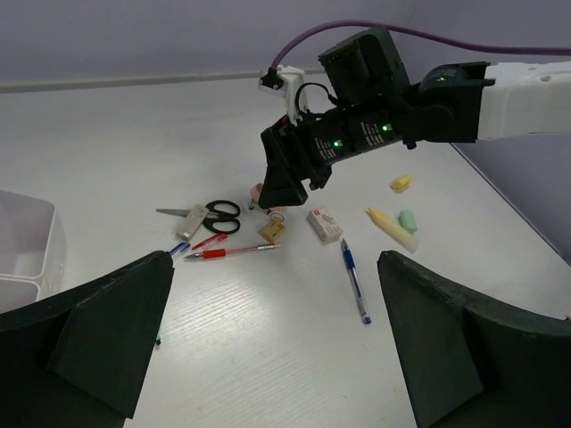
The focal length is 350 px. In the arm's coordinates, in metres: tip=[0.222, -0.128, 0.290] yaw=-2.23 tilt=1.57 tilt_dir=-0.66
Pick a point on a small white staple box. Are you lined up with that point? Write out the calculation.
Small white staple box: pixel (322, 220)
Where the gripper would land if lowered straight down: (206, 399)
Offset right in the image ≈ 0.140 m
Offset up in the image ≈ 0.254 m
Image right, in the arm's axes = (cos(yaw), sin(yaw)) = (cos(-2.23), sin(-2.23)) = (-0.612, -0.790)
Image up, in the arm's axes = (-sin(yaw), cos(yaw)) = (0.790, -0.612)
Move = offset right * image right + offset up * image up = 0.140 * (-0.612, -0.790) + 0.254 * (0.790, -0.612) = (0.115, -0.266) m
Target = tip + move = (0.222, -0.128) + (0.115, -0.266) = (0.337, -0.394) m
Length of the move = sqrt(0.115^2 + (-0.266)^2) = 0.290 m
Lined up (within 0.02 m)? 0.290 >= 0.02, so no
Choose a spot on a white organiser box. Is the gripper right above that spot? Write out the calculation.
White organiser box: pixel (32, 238)
Where the gripper would land if lowered straight down: (206, 399)
Offset right in the image ≈ -0.215 m
Offset up in the image ≈ 0.145 m
Image right, in the arm's axes = (cos(yaw), sin(yaw)) = (cos(-2.23), sin(-2.23)) = (-0.612, -0.790)
Image up, in the arm's axes = (-sin(yaw), cos(yaw)) = (0.790, -0.612)
Move = offset right * image right + offset up * image up = -0.215 * (-0.612, -0.790) + 0.145 * (0.790, -0.612) = (0.246, 0.081) m
Target = tip + move = (0.222, -0.128) + (0.246, 0.081) = (0.468, -0.047) m
Length of the move = sqrt(0.246^2 + 0.081^2) = 0.259 m
Lined up (within 0.02 m)? 0.259 >= 0.02, so no
